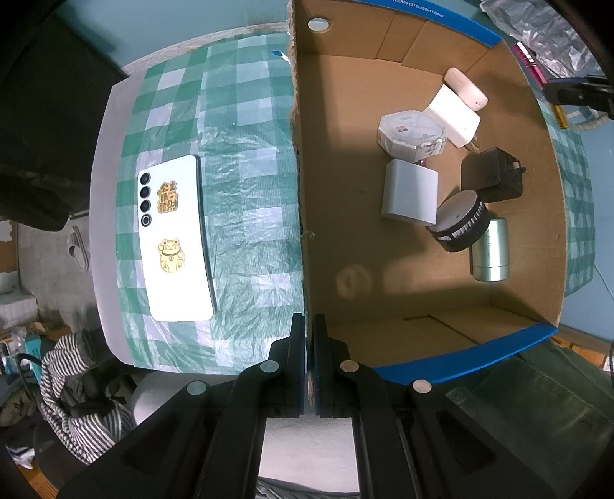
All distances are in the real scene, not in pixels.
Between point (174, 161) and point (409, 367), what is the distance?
26.0cm

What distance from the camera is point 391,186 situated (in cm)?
18.2

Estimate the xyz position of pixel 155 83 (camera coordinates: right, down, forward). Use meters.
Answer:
(-0.187, -0.218, 0.188)

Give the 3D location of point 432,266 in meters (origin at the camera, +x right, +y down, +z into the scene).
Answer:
(0.125, 0.009, 0.208)

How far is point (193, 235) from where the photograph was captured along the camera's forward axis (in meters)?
0.198

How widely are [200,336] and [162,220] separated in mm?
120

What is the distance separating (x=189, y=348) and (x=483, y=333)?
0.276 m

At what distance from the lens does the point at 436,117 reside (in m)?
0.180

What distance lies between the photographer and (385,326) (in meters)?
0.196

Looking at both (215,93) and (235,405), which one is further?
(215,93)

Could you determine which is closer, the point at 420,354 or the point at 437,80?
the point at 420,354

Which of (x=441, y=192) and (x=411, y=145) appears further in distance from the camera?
(x=441, y=192)

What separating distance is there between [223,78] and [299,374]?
28.1 cm

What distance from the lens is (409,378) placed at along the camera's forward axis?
108 millimetres

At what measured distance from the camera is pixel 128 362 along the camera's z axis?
0.208 meters

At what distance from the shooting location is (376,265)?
8.14 inches

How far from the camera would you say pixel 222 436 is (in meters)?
0.046

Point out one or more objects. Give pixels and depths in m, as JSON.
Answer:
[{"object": "black plug", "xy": [493, 176], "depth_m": 0.154}, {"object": "open cardboard box", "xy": [345, 184], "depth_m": 0.202}, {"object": "white phone", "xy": [174, 238], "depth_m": 0.197}, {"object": "silver cylinder", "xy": [491, 249], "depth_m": 0.177}, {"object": "black puck", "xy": [460, 220], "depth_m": 0.159}, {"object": "octagonal white case", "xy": [412, 132], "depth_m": 0.169}]
